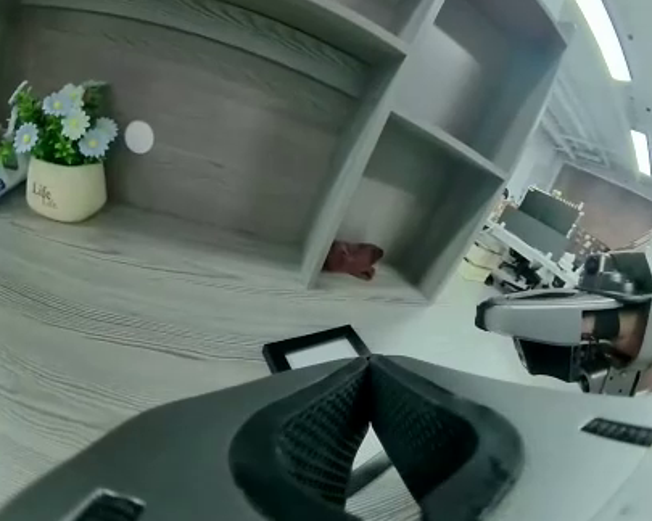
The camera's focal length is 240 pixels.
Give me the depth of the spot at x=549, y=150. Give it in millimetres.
2705 millimetres.
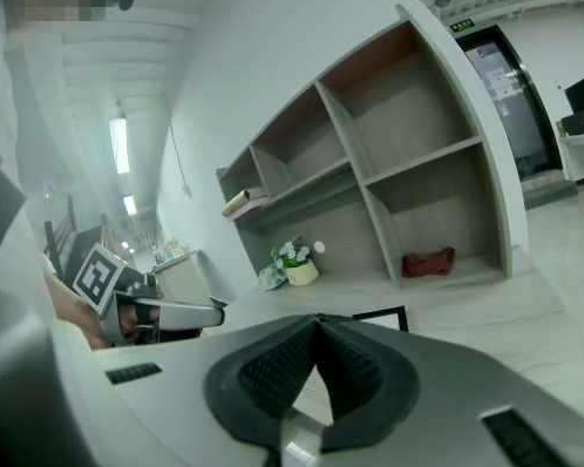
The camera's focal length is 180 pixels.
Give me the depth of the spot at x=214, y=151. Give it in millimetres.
1038 millimetres.
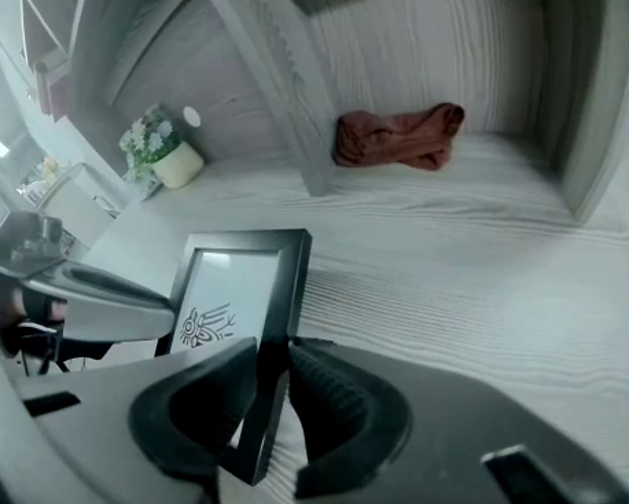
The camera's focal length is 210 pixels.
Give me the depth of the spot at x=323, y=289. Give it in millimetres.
157 millimetres.
